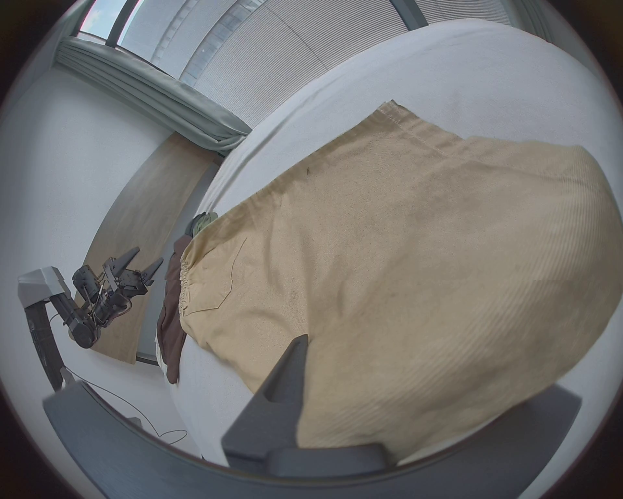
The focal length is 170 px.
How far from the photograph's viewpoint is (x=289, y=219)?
222 mm

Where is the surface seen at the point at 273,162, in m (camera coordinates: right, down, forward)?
(-0.079, -0.186, 0.329)

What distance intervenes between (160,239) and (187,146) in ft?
2.389

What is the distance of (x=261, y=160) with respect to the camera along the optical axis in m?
0.411

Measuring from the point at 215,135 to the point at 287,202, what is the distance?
1.207 metres

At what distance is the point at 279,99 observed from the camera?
872 mm

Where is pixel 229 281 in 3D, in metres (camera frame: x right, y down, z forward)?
(-0.123, 0.047, 0.237)

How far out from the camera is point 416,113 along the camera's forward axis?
142mm

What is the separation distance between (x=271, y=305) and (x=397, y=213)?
0.480 feet

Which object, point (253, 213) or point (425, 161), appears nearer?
point (425, 161)

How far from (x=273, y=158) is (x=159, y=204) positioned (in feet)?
2.976

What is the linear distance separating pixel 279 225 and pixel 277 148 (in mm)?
253

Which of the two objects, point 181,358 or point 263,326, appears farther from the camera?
point 181,358

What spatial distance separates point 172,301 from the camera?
37.8 cm

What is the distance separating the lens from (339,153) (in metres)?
0.211

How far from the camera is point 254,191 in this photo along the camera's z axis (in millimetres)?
325

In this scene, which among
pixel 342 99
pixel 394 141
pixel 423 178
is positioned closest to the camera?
pixel 423 178

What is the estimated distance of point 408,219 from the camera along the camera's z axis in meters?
0.120

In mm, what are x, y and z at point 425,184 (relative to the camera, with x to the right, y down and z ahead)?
(97, -56, 119)

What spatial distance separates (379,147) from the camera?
16.9cm

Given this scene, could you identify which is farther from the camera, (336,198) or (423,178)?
(336,198)

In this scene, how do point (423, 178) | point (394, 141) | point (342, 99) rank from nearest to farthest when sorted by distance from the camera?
1. point (423, 178)
2. point (394, 141)
3. point (342, 99)

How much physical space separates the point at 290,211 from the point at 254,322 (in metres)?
0.149
